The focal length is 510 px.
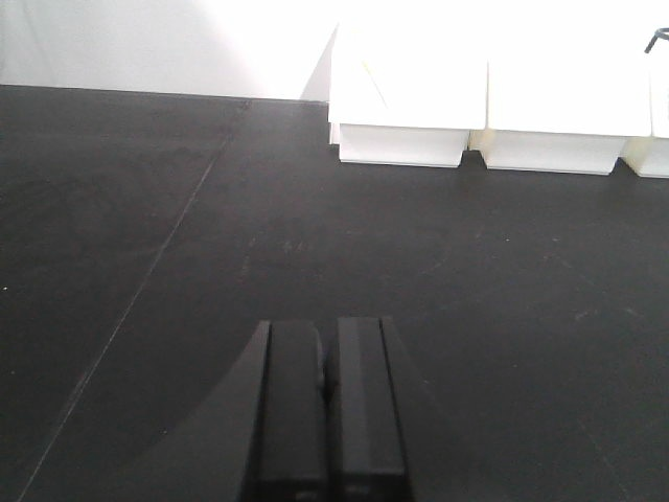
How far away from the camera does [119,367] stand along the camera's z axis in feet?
1.004

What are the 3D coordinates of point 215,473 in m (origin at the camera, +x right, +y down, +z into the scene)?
(-0.014, 0.032, 0.067)

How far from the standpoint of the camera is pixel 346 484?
7.4 cm

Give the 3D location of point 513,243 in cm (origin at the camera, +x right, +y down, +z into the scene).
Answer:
(15.9, 1.4, 43.3)

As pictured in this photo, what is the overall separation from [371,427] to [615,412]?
0.272m

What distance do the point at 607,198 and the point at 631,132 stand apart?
67 millimetres

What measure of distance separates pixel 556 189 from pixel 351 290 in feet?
0.878

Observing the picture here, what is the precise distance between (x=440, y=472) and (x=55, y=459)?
24.9 centimetres

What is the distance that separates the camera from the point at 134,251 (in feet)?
1.331

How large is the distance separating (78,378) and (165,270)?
4.18 inches

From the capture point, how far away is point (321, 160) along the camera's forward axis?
561 mm

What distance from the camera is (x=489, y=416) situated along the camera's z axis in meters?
0.286

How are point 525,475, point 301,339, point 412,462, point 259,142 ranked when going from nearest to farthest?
point 412,462 → point 301,339 → point 525,475 → point 259,142

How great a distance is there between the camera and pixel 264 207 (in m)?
0.470

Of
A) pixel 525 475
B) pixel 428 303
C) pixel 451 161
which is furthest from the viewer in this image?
pixel 451 161

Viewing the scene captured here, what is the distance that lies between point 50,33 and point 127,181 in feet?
1.157

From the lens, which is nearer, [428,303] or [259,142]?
[428,303]

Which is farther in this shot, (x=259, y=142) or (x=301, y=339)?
(x=259, y=142)

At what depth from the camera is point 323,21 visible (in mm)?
685

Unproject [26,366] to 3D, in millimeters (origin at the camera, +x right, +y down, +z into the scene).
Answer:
(-173, 82, 304)

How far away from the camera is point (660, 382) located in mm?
313

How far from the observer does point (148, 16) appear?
69.5cm

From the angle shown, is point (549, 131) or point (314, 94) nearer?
point (549, 131)
